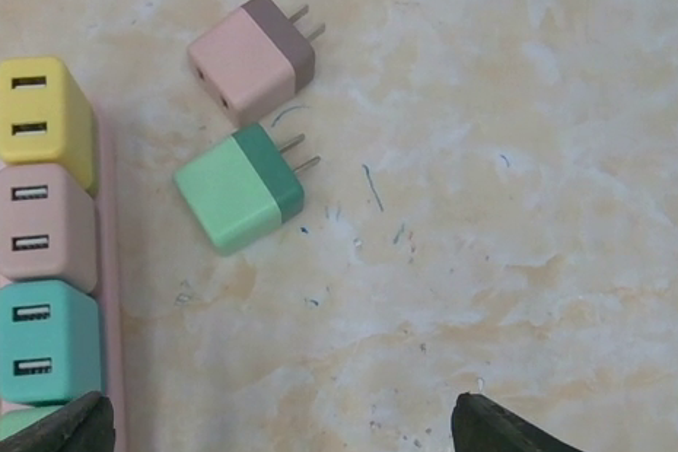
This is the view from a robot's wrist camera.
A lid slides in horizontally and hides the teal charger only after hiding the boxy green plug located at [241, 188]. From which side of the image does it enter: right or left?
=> Right
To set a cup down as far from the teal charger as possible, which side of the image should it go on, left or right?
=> Right
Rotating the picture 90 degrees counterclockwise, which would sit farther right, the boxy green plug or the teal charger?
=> The teal charger
